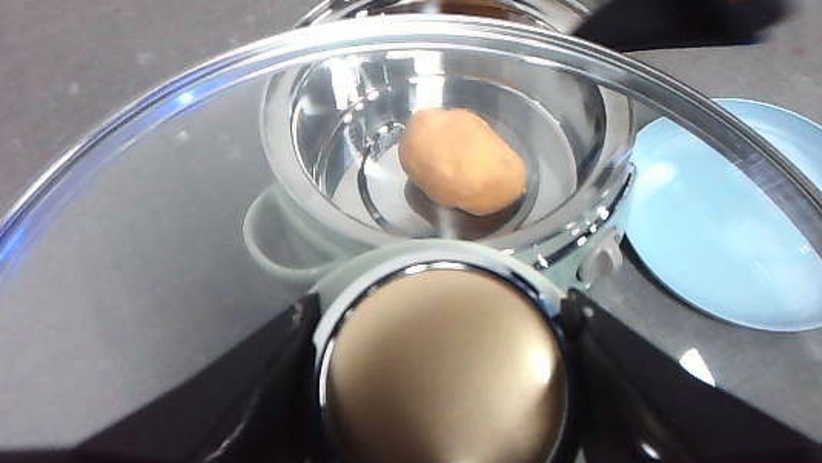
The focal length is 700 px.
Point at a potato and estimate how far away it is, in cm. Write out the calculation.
Pixel: (455, 157)
Edges: (413, 115), (504, 206)
Apparent size = sqrt((504 - 413)^2 + (206 - 115)^2) = 129 px
Physical size ≈ 8.9 cm
Distance = focal length * physical size / apparent size = 700 * 8.9 / 129 = 48.3 cm
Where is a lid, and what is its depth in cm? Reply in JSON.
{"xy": [117, 279], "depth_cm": 52.9}
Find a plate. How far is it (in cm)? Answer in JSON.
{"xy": [704, 229], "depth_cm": 52.9}
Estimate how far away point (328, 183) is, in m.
0.478
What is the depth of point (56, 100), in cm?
63.6
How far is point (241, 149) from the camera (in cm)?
59.0
